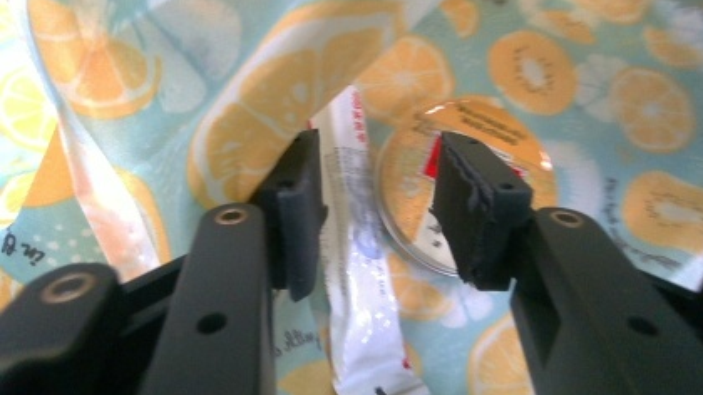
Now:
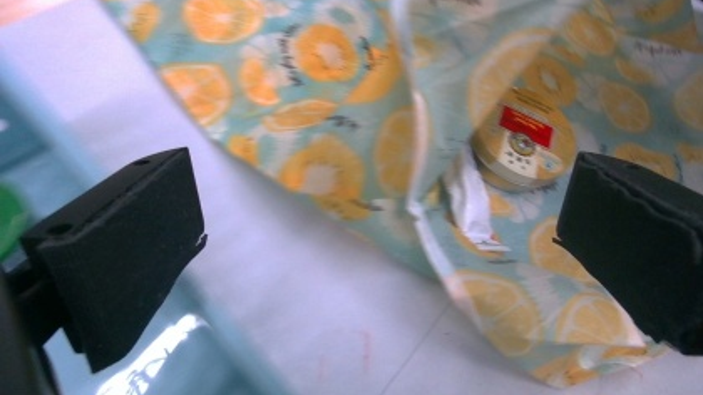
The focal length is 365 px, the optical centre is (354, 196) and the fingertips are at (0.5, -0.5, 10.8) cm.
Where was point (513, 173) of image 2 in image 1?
[433, 260]
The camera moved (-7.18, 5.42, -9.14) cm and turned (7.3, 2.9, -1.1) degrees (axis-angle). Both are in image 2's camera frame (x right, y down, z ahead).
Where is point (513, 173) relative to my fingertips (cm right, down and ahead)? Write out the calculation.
Same point in image 1: (433, 260)
Lens distortion: small
Without the rotation = (433, 260) rotated by (-7.3, -2.9, 1.1) degrees = (414, 310)
Shift in y = 310 − 173 = 137 px
Pixels from centre = 310 − 196 = 114 px
Depth = (focal length × move down − pixels from centre × move ahead) ÷ shift = (365 × 5.42 − 114 × (-9.14)) ÷ 137 = (1978.3 − (-1041.96)) ÷ 137 = 3020.26 ÷ 137 = 22.0 cm
Right of the camera = (x − centre x) × depth ÷ focal length = (513 − 354) × 22.0 ÷ 365 = 9.6 cm
Down from the camera = (y − centre y) × depth ÷ focal length = (173 − 196) × 22.0 ÷ 365 = -1.4 cm
Offset = (right, down, depth) − fingertips = (9.6, -1.4, 22.0) − (0.5, -0.5, 10.8) = (9.1, -0.9, 11.2) cm
Between the fingers? no
